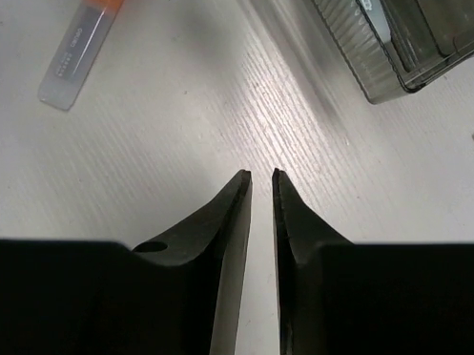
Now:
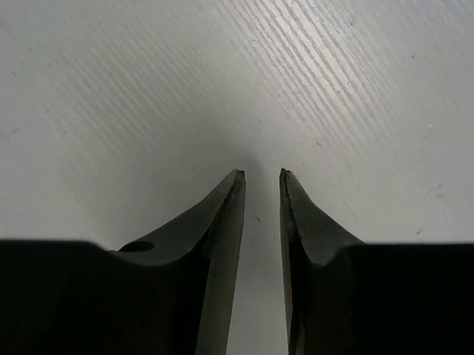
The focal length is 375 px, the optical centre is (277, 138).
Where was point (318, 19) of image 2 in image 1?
[297, 166]
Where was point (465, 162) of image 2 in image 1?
hidden
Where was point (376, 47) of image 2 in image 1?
[334, 188]
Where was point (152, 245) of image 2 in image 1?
on the gripper
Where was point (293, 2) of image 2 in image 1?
[282, 153]
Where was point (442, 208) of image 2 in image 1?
hidden
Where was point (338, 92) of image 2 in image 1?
hidden
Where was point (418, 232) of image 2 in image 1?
hidden
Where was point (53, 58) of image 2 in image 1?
[111, 173]
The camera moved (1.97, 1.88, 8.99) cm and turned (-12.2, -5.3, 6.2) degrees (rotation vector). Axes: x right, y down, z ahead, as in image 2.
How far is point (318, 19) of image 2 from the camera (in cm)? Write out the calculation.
Match in image 1: (297, 166)
Lens distortion: small
Corrected for the turn = (297, 166) rotated by (12.2, 5.3, -6.2) degrees = (331, 81)
Parallax in y = 81 − 19 = 62 px
Pixels from centre = 81 − 138 = -57 px
Depth = (focal length × move down − pixels from centre × move ahead) / parallax = (375 × 1.88 − (-57) × 8.99) / 62 = (705 − (-512.43)) / 62 = 1217.43 / 62 = 19.6 cm
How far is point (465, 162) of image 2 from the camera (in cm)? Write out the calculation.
Match in image 1: hidden, so can't triangulate
Estimated depth ≈ 20.7 cm
